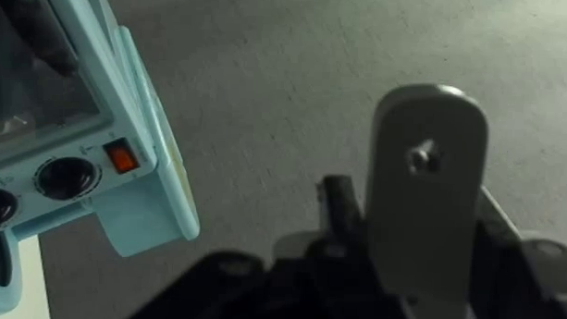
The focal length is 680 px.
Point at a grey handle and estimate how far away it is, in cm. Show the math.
Position in the image: (425, 196)
Opposite edges: (363, 219), (475, 227)
Span in pixels = sqrt((475 - 363)**2 + (227 - 219)**2) = 112 px
True span ~ 2.3 cm
Distance = focal length * true span / span in pixels = 680 * 2.3 / 112 = 14.0 cm
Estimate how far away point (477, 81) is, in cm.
134.4
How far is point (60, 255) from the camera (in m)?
1.178
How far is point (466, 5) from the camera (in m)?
1.476
